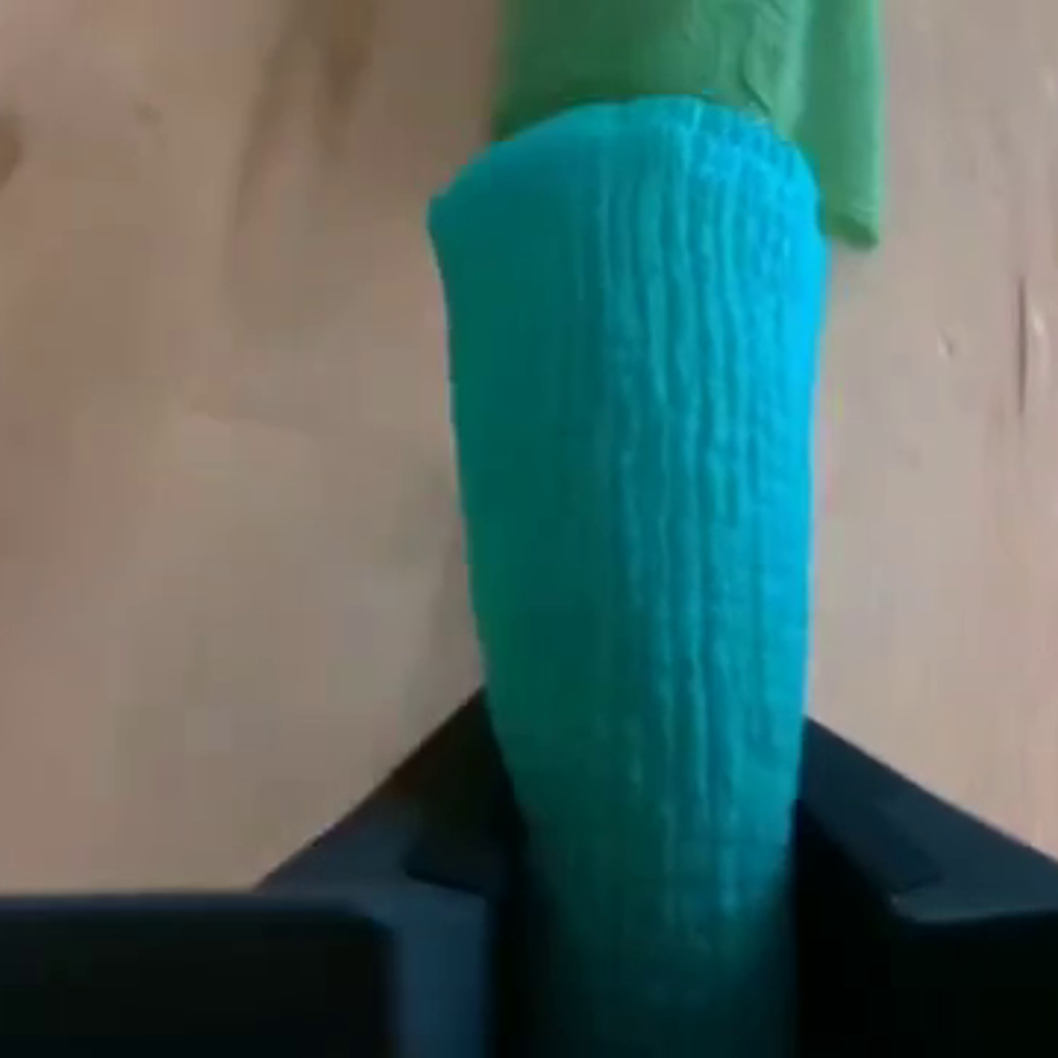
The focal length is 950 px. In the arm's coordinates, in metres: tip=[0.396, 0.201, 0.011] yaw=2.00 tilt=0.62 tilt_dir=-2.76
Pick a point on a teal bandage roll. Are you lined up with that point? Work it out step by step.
Teal bandage roll: pixel (639, 501)
Going straight down, the gripper lands at: (623, 693)
Gap right in the picture ≈ -0.003 m
Gap up in the picture ≈ 0.009 m
Picture right, in the arm's axes = (cos(yaw), sin(yaw)) = (cos(2.00), sin(2.00)) = (-0.416, 0.909)
Picture up, in the arm's axes = (-sin(yaw), cos(yaw)) = (-0.909, -0.416)
Move = gap right × picture right + gap up × picture up = -0.003 × (-0.416, 0.909) + 0.009 × (-0.909, -0.416) = (-0.007, -0.006) m
Goal = tip + move = (0.396, 0.201) + (-0.007, -0.006) = (0.389, 0.195) m
Distance to move = √((-0.007)² + (-0.006)²) = 0.009 m
Lined up (within 0.02 m)? 0.009 < 0.02, so yes
